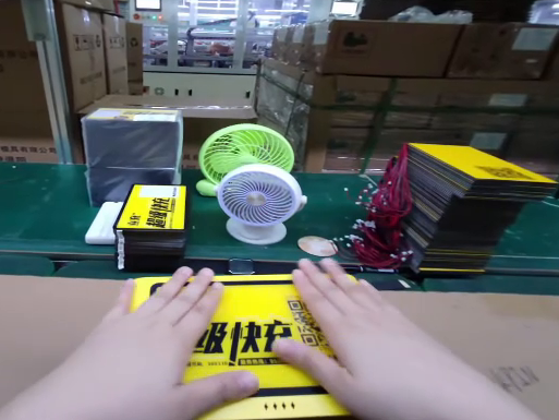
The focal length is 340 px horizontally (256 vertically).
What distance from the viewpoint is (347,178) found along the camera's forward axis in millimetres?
1089

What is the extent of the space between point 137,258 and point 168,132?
0.312 metres

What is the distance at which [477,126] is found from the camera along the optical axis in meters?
1.204

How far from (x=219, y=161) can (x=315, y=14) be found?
3420 millimetres

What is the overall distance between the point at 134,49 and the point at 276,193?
1.526 m

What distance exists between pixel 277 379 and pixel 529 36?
4.015ft

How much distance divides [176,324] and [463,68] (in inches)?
44.52

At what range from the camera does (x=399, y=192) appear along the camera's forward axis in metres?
0.679

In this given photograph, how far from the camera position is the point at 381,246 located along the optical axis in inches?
29.45

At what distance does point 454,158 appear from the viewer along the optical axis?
0.615m

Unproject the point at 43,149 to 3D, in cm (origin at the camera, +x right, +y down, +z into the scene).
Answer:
(-75.1, -23.9, 94.7)

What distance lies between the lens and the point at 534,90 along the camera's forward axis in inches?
44.65

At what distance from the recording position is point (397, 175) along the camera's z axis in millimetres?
691

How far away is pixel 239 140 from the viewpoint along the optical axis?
2.498 feet

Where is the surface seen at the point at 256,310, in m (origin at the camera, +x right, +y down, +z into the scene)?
(-0.025, 0.114, 0.347)

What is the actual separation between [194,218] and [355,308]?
1.625ft

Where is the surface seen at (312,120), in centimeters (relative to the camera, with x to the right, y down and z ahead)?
(10.1, -36.2, 104.8)

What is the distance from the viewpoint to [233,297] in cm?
35.2
